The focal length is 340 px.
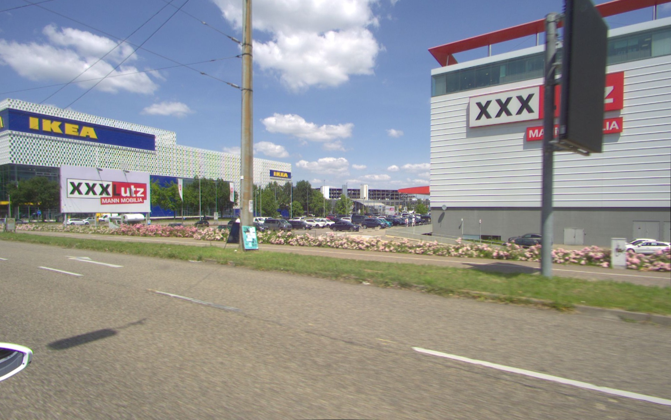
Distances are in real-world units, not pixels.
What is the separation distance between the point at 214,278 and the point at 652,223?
172 feet

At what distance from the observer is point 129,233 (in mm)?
24329

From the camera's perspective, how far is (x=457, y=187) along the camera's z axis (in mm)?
53576

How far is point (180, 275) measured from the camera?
8923mm

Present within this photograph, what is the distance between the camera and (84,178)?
3289 cm

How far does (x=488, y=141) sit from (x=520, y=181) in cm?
716

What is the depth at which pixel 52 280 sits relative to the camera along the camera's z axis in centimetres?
809

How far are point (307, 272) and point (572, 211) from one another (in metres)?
48.7

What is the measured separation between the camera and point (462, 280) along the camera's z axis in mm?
7527

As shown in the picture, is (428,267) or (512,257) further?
(512,257)

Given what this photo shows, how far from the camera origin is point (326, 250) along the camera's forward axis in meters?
14.3

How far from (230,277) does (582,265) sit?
400 inches

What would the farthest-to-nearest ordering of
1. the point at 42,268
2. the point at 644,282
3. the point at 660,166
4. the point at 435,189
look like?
the point at 435,189 > the point at 660,166 > the point at 42,268 > the point at 644,282

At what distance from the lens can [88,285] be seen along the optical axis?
756 cm

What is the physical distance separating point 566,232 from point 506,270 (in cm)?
4518

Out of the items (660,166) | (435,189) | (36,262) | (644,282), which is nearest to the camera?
(644,282)

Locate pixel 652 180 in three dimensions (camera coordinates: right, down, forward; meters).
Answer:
(37.80, -4.14, 40.97)

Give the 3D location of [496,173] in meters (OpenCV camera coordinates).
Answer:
(23.57, -6.02, 50.43)

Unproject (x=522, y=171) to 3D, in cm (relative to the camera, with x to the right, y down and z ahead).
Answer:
(2644, -612, 4848)

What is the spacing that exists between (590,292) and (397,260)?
5475 millimetres

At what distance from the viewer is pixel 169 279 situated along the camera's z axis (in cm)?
835

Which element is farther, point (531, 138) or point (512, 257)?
point (531, 138)
